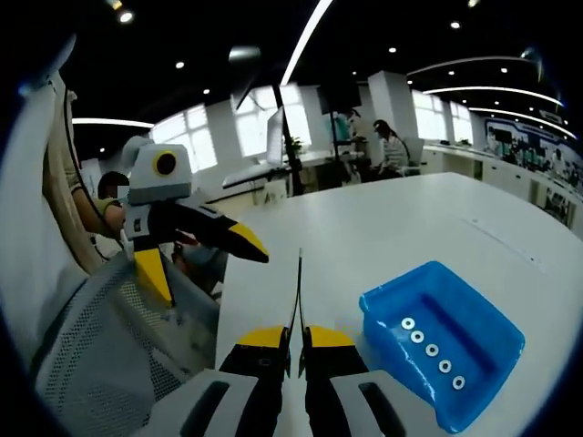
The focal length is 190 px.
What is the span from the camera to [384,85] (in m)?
2.567

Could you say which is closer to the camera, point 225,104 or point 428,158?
point 428,158

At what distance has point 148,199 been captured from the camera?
0.157 metres

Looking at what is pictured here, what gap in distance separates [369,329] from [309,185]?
2.791m

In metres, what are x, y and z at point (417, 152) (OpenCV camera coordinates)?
(1.447, -0.943, 1.762)

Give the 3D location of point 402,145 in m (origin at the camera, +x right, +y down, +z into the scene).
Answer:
(1.268, -1.031, 1.822)

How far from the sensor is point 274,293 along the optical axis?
0.278 m

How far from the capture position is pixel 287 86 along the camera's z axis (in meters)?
3.372

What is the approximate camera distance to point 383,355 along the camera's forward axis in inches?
5.75

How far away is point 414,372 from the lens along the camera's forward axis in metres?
0.096

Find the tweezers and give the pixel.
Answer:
[298, 291]

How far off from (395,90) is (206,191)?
462.7cm

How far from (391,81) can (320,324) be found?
13.879 feet

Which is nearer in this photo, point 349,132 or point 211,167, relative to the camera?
point 349,132

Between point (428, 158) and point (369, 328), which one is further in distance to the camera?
point (428, 158)

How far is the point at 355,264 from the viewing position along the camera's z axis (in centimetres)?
30.5

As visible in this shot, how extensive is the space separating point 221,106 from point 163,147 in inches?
173.38

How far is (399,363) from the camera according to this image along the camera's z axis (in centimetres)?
11.8
